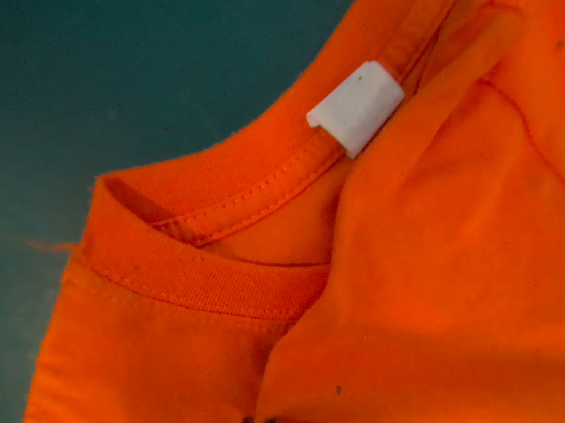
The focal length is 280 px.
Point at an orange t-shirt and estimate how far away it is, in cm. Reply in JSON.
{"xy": [470, 293], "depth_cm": 10.5}
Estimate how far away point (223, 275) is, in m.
0.104
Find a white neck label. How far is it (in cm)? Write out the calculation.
Position in the image: (356, 107)
Edges: (331, 135), (389, 73)
Span in pixels = √((389 − 331)² + (135 − 73)²) = 85 px
True span ≈ 2.8 cm
Distance = focal length × true span ÷ span in pixels = 280 × 2.8 ÷ 85 = 9.2 cm
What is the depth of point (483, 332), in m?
0.106
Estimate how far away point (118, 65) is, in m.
0.100
